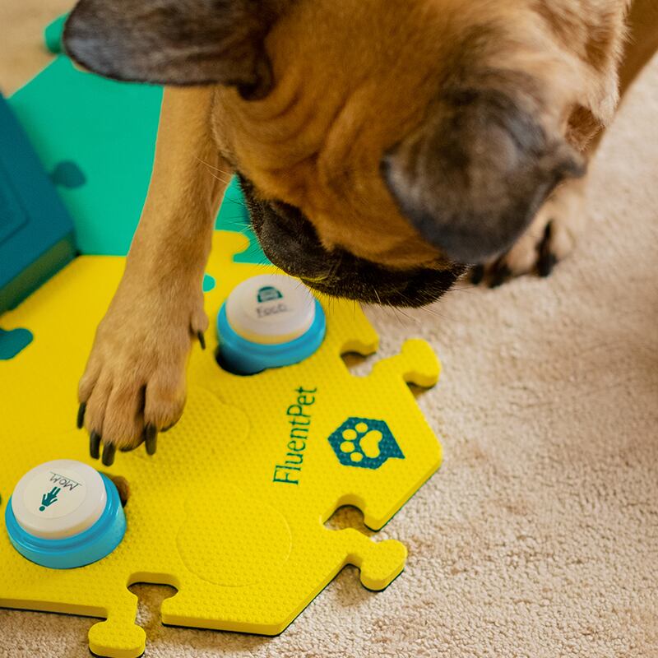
Prompt: The blue button base @ x=76, y=543: more than 35 cm from the lens or not? Reply YES or NO.
Response: YES

Prompt: Need depth of the white button top @ x=58, y=499 from the camera. (in cm) Tell me briefly.
Response: Estimated at 62.9 cm.

Prompt: Need to know the nearer one: the point at x=312, y=84 or the point at x=411, y=344. Tell me briefly.
Response: The point at x=312, y=84 is closest.

Prompt: Give the depth of the point at x=15, y=470 relative to the camera. (in cm) Tell me briefly.
Response: The camera is 67.3 cm from the point at x=15, y=470.

Prompt: From where this photo was taken, how far away is the point at x=11, y=298? (in cm) Tell me briefly.
Response: I'd say 73.8 cm.

Prompt: how far is the blue button base @ x=76, y=543 from the white button top @ x=58, y=499 in real life
(in cm) Tell me briefly.
Response: I get 2.3 cm.

